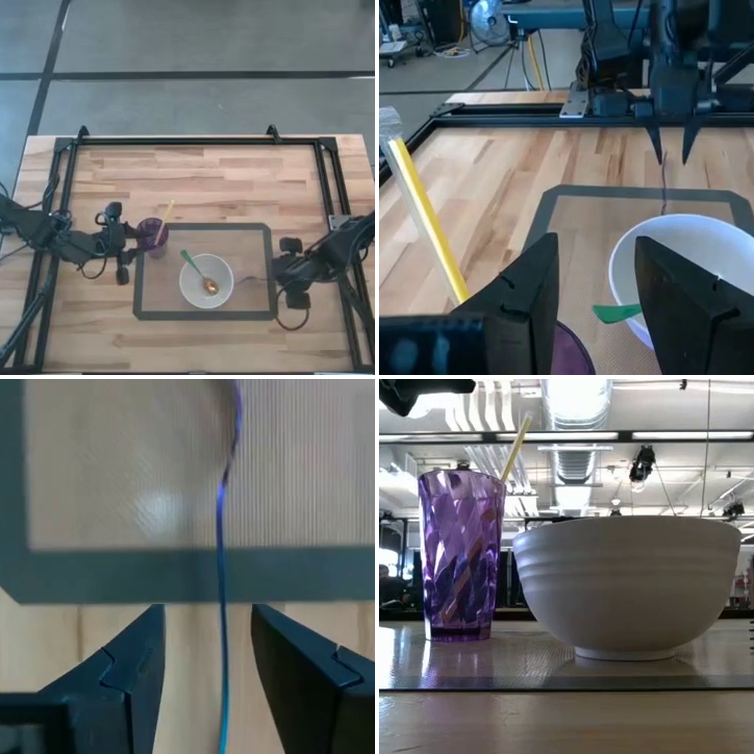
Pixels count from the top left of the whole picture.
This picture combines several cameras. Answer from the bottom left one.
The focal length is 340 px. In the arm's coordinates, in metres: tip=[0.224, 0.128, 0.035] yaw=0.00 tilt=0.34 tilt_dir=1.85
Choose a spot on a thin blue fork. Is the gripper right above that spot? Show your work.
Thin blue fork: pixel (220, 535)
Where the gripper would land: (216, 602)
Error right in the picture ≈ 0.002 m
Error up in the picture ≈ 0.030 m
Picture right, in the arm's axes = (cos(yaw), sin(yaw)) = (cos(0.00), sin(0.00)) = (1.000, 0.000)
Picture up, in the arm's axes = (-sin(yaw), cos(yaw)) = (0.000, 1.000)
Move = error right × picture right + error up × picture up = 0.002 × (1.000, 0.000) + 0.030 × (0.000, 1.000) = (0.002, 0.030) m
New position = tip + move = (0.224, 0.128) + (0.002, 0.030) = (0.226, 0.158) m
Length of the move = √(0.002² + 0.030²) = 0.030 m
Lined up (within 0.02 m)? 0.030 ≥ 0.02, so no
